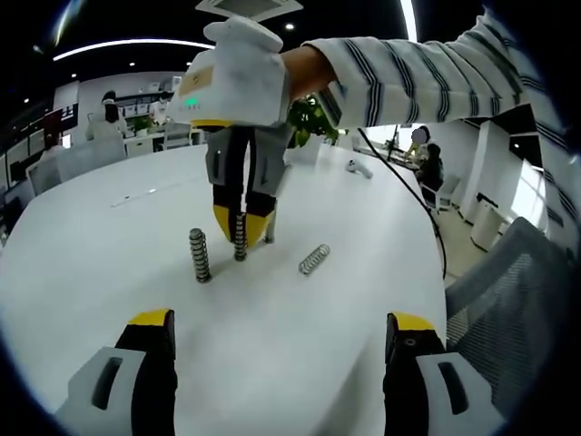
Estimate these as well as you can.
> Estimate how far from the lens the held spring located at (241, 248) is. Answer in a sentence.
Seen from the camera, the held spring located at (241, 248) lies at a depth of 0.211 meters.
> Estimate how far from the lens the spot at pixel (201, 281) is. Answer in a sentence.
Seen from the camera, the spot at pixel (201, 281) lies at a depth of 0.178 meters.
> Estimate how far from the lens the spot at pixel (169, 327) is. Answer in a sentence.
Seen from the camera, the spot at pixel (169, 327) lies at a depth of 0.079 meters.
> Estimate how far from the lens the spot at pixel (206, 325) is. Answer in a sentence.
Seen from the camera, the spot at pixel (206, 325) lies at a depth of 0.139 meters.
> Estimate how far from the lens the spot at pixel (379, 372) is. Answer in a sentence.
Seen from the camera, the spot at pixel (379, 372) lies at a depth of 0.111 meters.
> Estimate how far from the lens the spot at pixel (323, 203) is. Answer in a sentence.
Seen from the camera, the spot at pixel (323, 203) lies at a depth of 0.406 meters.
